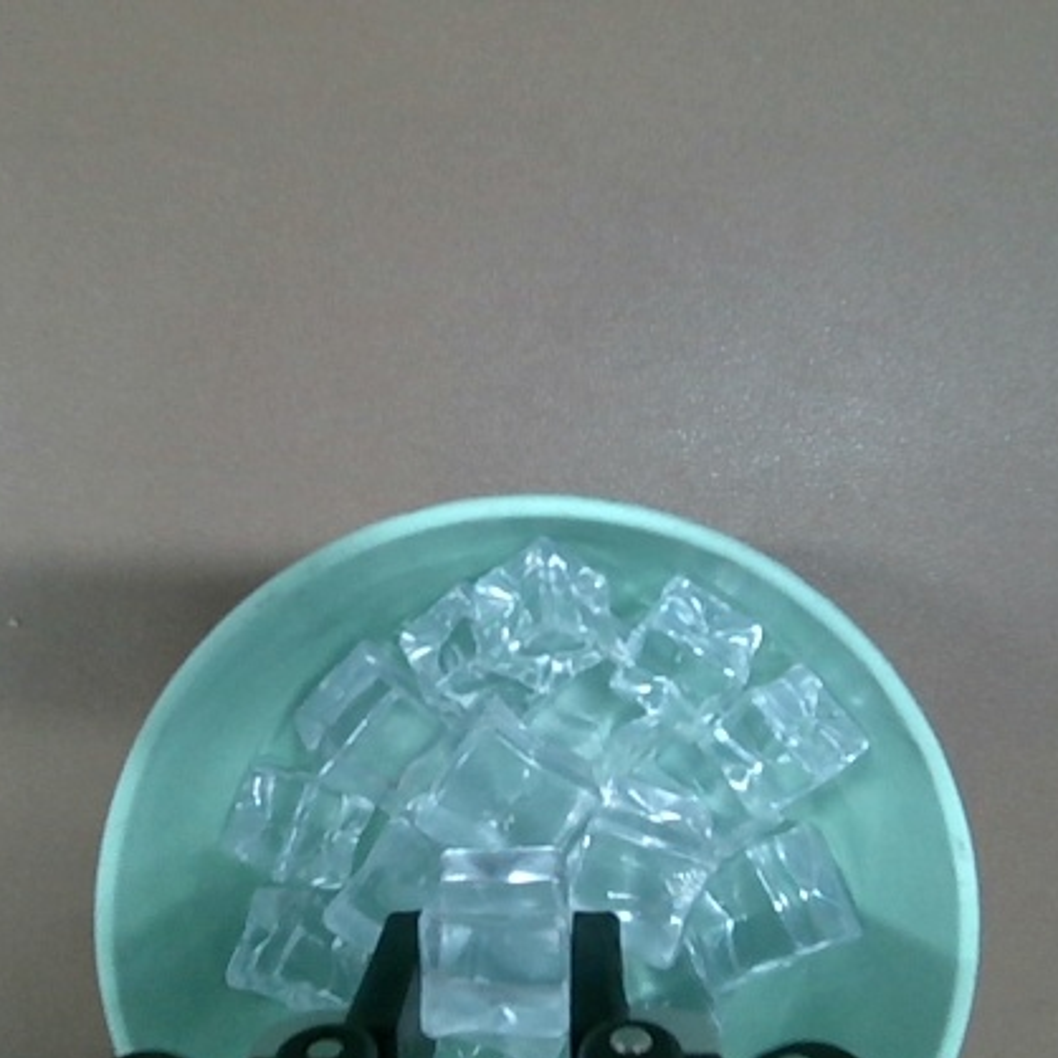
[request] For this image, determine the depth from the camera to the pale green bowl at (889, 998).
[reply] 15.7 cm
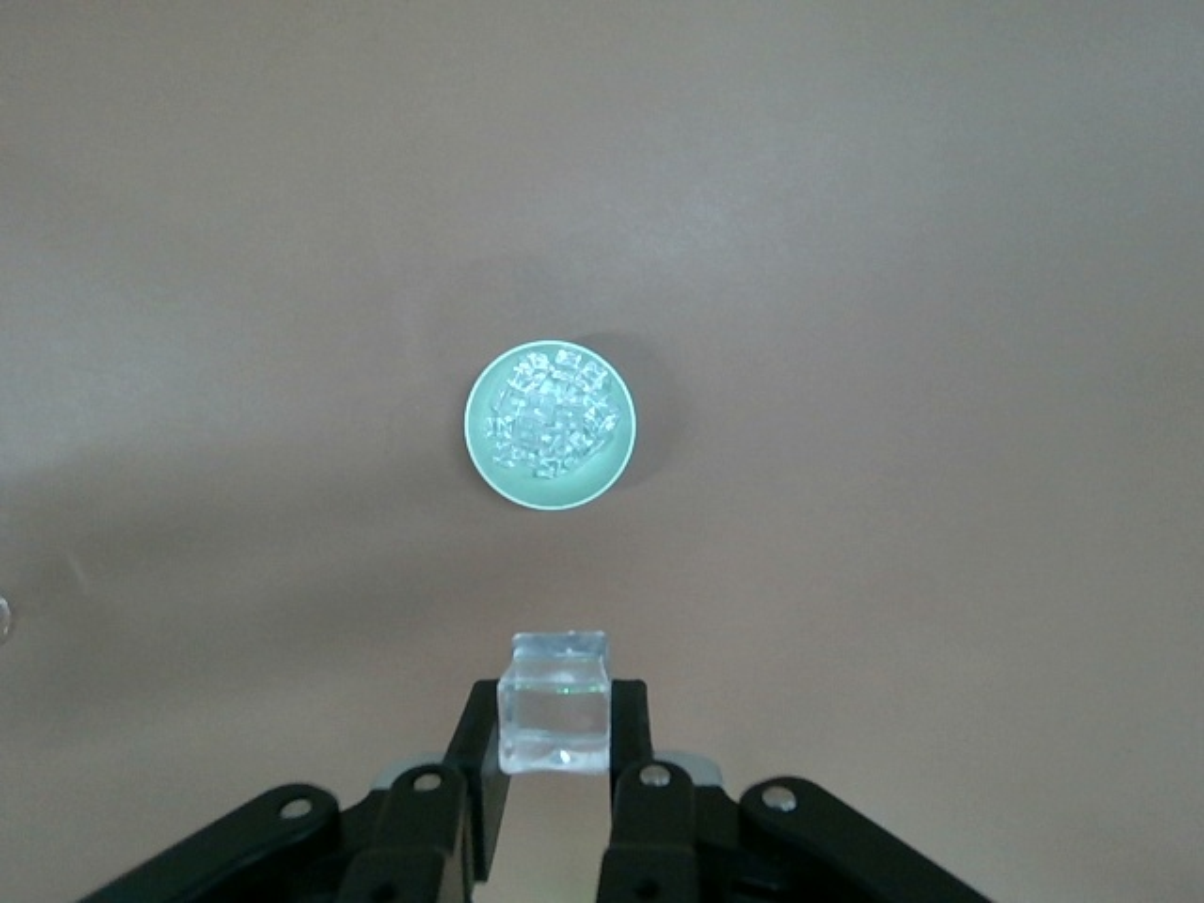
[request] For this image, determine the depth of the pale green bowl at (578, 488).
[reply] 59.8 cm
